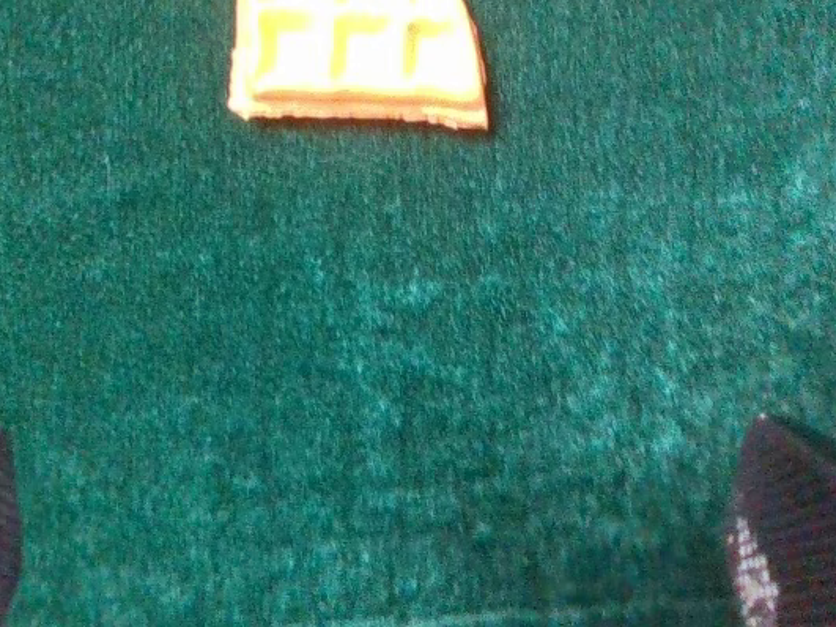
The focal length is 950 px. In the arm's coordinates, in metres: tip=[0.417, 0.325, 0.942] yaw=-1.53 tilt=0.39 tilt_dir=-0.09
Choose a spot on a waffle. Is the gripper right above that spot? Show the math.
Waffle: pixel (353, 19)
Spot straight below the gripper: (320, 327)
Error right in the image ≈ 0.011 m
Error up in the image ≈ 0.102 m
Image right, in the arm's axes = (cos(yaw), sin(yaw)) = (cos(-1.53), sin(-1.53)) = (0.041, -0.999)
Image up, in the arm's axes = (-sin(yaw), cos(yaw)) = (0.999, 0.041)
Move = error right × image right + error up × image up = 0.011 × (0.041, -0.999) + 0.102 × (0.999, 0.041) = (0.102, -0.007) m
New position = tip + move = (0.417, 0.325) + (0.102, -0.007) = (0.519, 0.318) m
Distance to move = √(0.102² + (-0.007)²) = 0.102 m
Lined up (within 0.02 m)? 0.102 ≥ 0.02, so no
